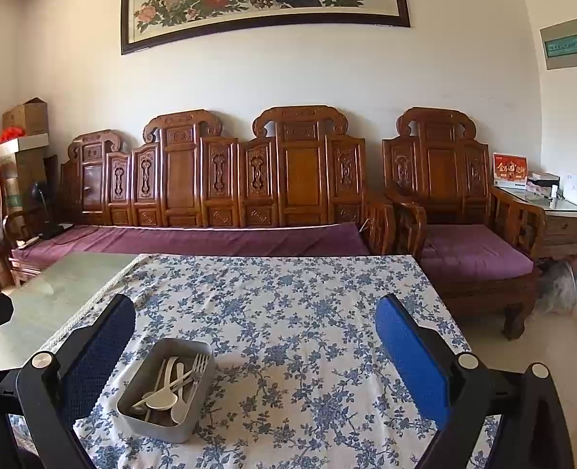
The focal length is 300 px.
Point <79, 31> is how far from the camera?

approx. 139 cm

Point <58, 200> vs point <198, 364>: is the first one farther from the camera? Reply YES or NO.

YES

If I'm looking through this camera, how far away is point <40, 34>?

approx. 137 cm

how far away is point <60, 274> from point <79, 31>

approx. 186 cm

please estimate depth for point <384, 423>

approx. 40 cm

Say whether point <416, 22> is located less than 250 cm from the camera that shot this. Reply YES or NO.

YES

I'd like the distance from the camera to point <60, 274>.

approx. 85 cm

